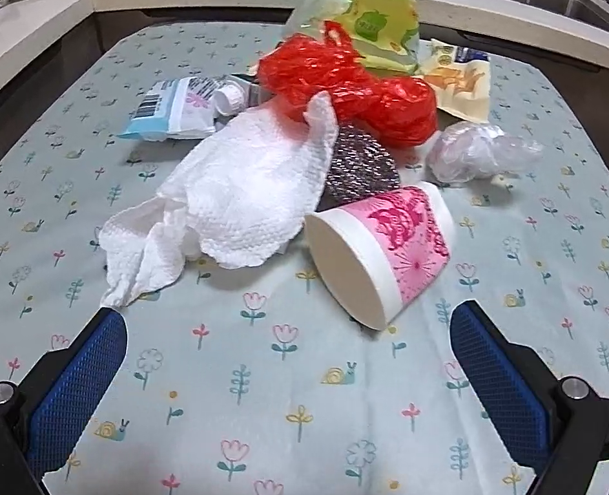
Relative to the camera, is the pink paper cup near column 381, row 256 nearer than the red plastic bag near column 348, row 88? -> Yes
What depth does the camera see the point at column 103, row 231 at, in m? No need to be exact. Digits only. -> 0.24
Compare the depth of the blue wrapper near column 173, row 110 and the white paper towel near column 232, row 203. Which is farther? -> blue wrapper
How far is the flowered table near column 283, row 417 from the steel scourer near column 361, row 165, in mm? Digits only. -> 175
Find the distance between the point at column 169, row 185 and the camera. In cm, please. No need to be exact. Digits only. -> 25
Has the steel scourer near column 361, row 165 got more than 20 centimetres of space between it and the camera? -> Yes
